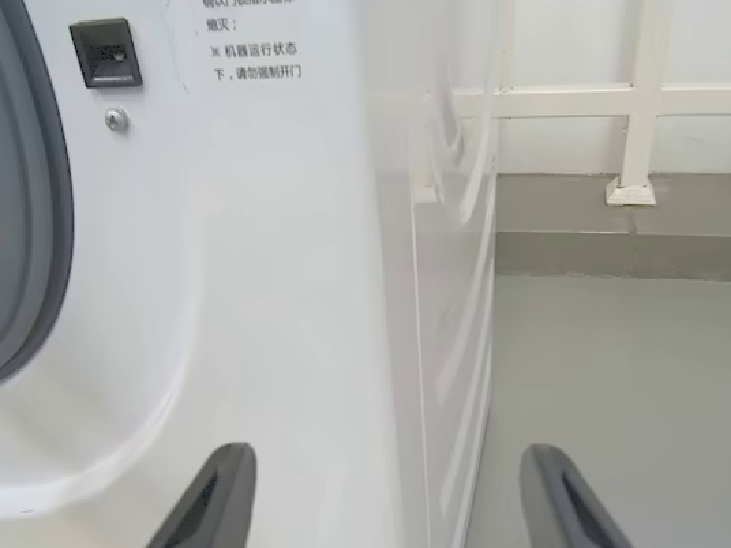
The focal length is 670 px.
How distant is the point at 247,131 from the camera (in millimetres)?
215

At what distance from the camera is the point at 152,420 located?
29.7 centimetres

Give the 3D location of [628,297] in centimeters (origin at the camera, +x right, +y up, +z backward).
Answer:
(33.1, -3.1, -85.2)

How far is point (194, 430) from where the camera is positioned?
0.29 meters

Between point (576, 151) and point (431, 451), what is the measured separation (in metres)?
0.75

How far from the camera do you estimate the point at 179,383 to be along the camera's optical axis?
0.28m

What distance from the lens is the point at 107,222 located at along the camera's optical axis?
10.47 inches

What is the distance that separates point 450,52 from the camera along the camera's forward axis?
32.5 cm

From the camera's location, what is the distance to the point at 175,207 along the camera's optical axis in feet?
0.83

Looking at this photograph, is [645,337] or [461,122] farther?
[645,337]

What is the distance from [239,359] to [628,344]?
0.62 metres

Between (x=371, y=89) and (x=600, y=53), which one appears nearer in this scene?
(x=371, y=89)

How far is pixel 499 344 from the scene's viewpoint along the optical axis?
800 mm

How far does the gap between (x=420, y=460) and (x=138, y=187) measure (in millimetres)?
179

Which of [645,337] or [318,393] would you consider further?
[645,337]

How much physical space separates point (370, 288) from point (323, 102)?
0.209ft

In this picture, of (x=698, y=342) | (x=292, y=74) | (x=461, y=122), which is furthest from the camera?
(x=698, y=342)

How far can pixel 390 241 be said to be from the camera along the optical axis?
23.8 cm

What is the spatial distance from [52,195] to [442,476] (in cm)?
25.7

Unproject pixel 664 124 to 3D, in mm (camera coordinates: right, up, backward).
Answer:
(425, 211, -983)

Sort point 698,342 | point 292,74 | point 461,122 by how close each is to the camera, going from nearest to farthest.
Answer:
point 292,74, point 461,122, point 698,342

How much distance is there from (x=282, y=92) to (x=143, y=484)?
0.682ft

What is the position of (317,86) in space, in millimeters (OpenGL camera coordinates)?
(-14, 54, -203)
